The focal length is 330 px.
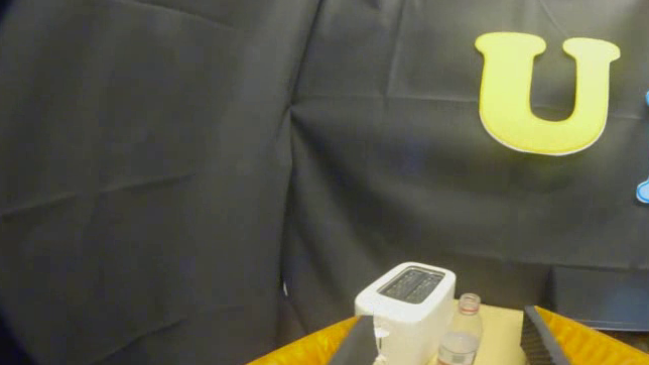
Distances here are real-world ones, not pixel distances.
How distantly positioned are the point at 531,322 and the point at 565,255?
2.221ft

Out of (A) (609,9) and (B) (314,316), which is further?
(B) (314,316)

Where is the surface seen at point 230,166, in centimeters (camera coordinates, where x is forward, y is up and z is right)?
(73.3, 3.8, -22.4)

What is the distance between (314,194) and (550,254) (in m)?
0.65

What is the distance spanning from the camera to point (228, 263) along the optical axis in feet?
2.48

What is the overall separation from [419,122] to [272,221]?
0.48 metres

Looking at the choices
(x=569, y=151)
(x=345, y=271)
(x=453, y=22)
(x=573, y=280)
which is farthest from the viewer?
(x=345, y=271)

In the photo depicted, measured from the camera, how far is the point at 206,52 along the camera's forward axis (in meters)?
0.63

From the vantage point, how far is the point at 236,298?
77.9cm

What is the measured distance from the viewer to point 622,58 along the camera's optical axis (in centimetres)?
46.5

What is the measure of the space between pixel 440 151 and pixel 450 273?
32.9 centimetres

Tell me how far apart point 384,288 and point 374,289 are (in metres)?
0.02

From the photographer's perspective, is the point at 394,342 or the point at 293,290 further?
the point at 293,290

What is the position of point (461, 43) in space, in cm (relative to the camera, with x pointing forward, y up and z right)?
(70.1, 41.0, 32.3)

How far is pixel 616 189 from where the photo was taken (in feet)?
1.62

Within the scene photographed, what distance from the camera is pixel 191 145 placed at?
0.65 metres

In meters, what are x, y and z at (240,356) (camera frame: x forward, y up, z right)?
(0.776, -0.538, -0.287)

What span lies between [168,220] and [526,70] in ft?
2.93

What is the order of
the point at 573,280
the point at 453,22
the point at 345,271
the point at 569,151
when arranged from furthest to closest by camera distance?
the point at 345,271 → the point at 453,22 → the point at 569,151 → the point at 573,280

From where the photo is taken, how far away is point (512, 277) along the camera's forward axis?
26.67 inches

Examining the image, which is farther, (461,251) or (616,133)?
(461,251)

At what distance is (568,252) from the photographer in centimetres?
57.7

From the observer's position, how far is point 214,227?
718 millimetres
